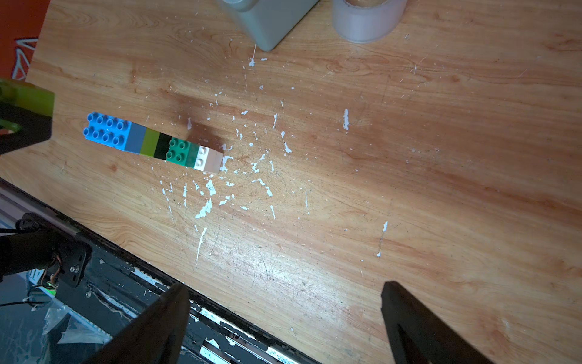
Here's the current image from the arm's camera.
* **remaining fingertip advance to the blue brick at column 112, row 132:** 16.2 centimeters
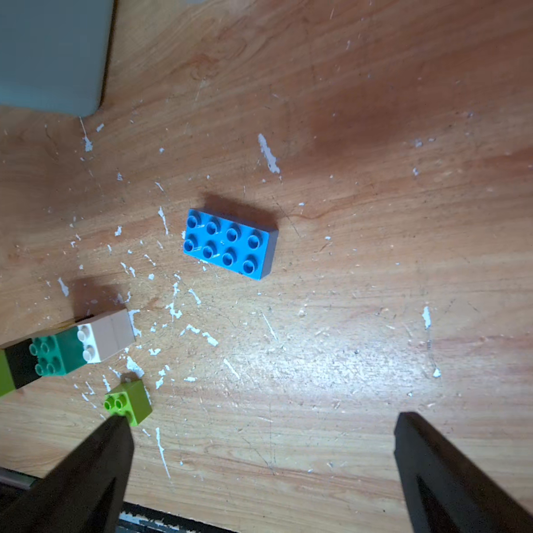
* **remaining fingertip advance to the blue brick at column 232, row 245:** 12.5 centimeters
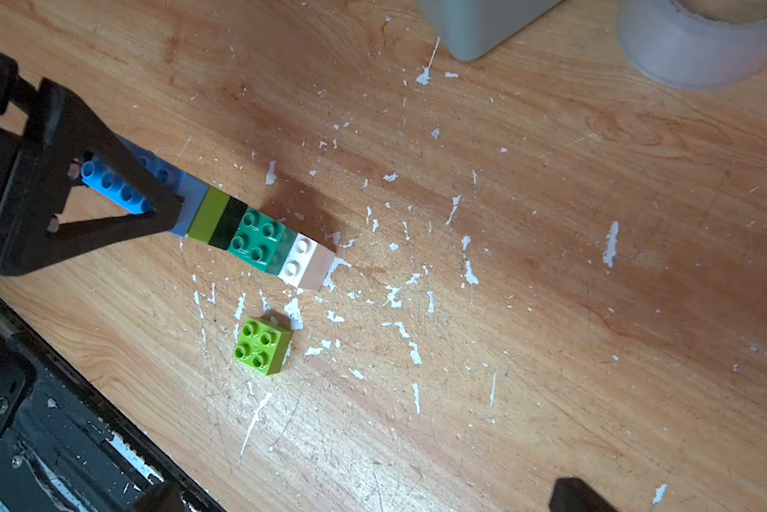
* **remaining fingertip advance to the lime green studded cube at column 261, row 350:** 17.8 centimeters
